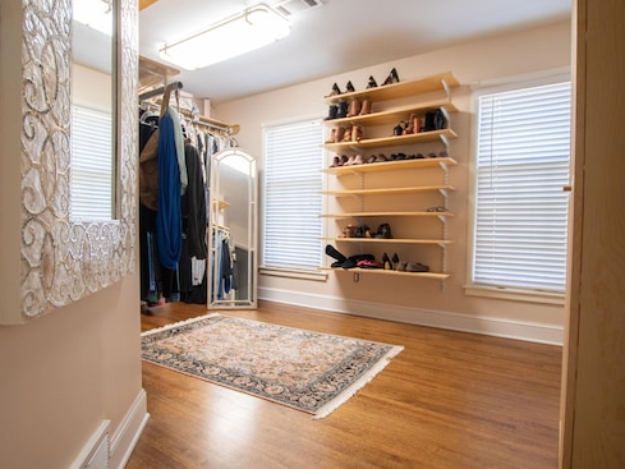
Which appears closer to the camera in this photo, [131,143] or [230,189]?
[131,143]

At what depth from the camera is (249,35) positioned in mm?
3015

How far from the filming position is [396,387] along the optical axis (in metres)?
2.15

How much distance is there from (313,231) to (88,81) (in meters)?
3.24

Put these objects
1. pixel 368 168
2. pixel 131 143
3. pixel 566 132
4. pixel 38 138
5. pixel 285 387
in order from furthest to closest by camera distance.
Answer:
pixel 368 168 > pixel 566 132 > pixel 285 387 > pixel 131 143 > pixel 38 138

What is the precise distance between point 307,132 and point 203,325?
229 centimetres

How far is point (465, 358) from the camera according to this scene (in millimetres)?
2674

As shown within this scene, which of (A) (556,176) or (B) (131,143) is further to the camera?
(A) (556,176)

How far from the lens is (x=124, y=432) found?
1.43 metres

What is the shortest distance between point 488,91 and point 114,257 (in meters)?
3.21

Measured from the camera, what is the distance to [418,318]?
3.59m

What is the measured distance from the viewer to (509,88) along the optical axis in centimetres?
322

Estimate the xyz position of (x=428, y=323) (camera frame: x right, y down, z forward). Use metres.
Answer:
(1.05, 0.82, 3.54)

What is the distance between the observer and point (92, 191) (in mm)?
1120

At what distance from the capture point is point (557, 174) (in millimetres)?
3029

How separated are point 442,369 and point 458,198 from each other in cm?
159

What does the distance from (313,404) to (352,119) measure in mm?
2599

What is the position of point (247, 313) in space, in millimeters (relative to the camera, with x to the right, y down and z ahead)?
(-656, 797, 3861)

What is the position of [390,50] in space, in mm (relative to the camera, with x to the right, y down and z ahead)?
(682, -1614, 3476)

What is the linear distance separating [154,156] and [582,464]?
210 centimetres

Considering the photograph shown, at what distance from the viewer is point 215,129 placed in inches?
172

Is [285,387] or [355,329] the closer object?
[285,387]

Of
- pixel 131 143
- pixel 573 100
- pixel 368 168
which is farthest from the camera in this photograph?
pixel 368 168
